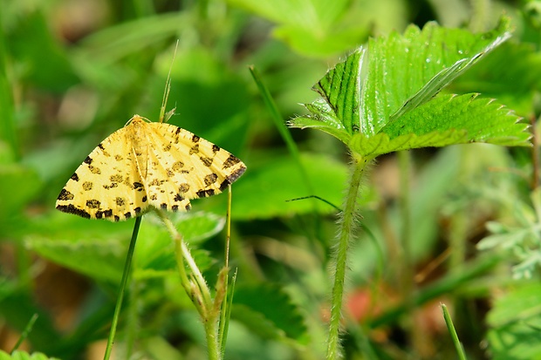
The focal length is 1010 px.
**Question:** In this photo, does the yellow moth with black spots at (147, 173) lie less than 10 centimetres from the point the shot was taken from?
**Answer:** no

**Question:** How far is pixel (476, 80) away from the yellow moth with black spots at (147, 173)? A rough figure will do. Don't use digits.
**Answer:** eight centimetres

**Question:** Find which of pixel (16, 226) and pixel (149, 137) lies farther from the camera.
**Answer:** pixel (16, 226)

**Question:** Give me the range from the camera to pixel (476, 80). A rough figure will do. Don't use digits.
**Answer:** twenty-two centimetres

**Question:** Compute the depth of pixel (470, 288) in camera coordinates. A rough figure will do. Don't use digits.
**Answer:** twenty-four centimetres

